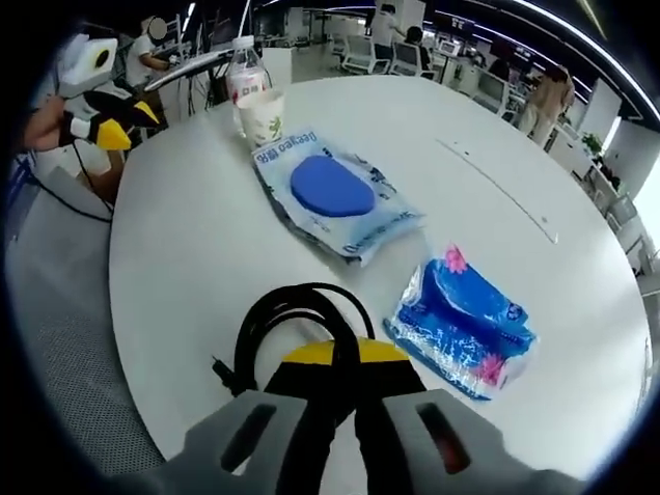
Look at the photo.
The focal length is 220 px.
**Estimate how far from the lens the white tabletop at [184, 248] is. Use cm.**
19.6 centimetres

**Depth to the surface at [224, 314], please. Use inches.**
6.4 inches

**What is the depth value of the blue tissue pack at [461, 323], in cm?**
15.1 centimetres

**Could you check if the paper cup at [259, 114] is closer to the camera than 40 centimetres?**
yes

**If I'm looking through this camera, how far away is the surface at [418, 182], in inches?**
10.4 inches

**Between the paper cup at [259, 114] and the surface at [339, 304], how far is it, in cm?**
23.8 centimetres

